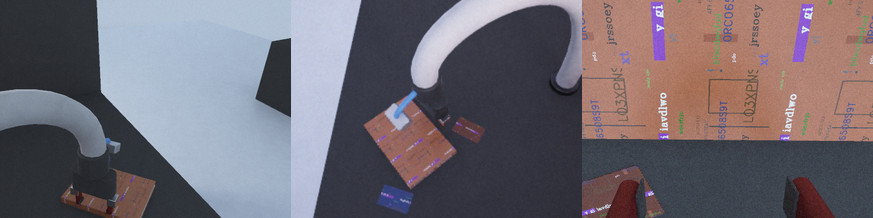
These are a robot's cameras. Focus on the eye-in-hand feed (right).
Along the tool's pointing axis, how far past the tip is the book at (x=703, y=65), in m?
Approximately 0.026 m.
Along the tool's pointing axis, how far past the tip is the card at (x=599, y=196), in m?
Approximately 0.055 m.
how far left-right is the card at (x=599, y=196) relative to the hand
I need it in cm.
Something like 8.9 cm to the left.
